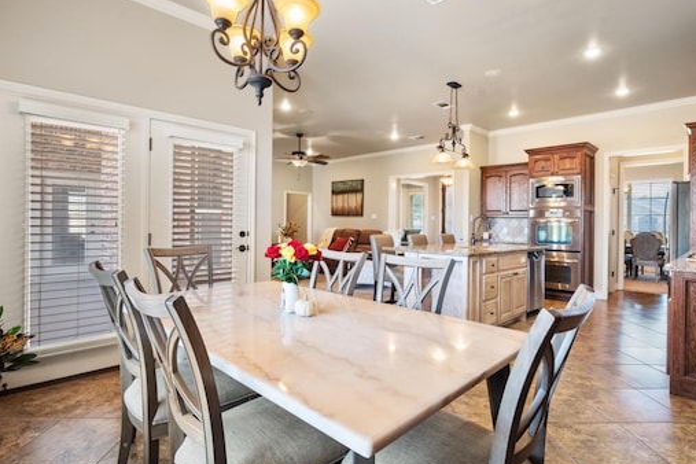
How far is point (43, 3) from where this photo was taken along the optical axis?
2.49 metres

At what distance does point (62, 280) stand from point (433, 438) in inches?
107

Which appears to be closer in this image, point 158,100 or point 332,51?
point 158,100

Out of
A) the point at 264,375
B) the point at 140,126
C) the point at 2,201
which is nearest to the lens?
the point at 264,375

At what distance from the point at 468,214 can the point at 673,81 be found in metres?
3.29

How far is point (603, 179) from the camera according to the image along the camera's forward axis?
585 centimetres

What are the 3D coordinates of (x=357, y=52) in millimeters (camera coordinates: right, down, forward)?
(101, -1857, 3809)

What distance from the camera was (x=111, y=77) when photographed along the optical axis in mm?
2769

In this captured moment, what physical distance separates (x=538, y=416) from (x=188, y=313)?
97 cm

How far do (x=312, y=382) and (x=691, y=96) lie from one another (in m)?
6.60

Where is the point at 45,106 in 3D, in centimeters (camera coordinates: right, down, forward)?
(-202, -84, 249)

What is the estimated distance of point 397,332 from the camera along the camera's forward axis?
1422 millimetres

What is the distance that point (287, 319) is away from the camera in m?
1.61

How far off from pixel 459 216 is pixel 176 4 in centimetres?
542

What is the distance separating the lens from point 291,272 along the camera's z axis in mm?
1691

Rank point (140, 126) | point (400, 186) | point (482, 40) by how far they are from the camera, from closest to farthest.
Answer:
point (140, 126) < point (482, 40) < point (400, 186)

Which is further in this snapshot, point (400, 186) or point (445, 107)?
point (400, 186)

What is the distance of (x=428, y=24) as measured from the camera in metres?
3.22

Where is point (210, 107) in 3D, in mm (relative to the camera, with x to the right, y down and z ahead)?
(-1218, -1105, 3290)

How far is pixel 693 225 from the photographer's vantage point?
3.87m

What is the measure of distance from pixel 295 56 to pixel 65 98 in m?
1.79

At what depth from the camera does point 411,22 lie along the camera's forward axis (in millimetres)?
3201

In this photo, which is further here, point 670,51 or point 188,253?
point 670,51
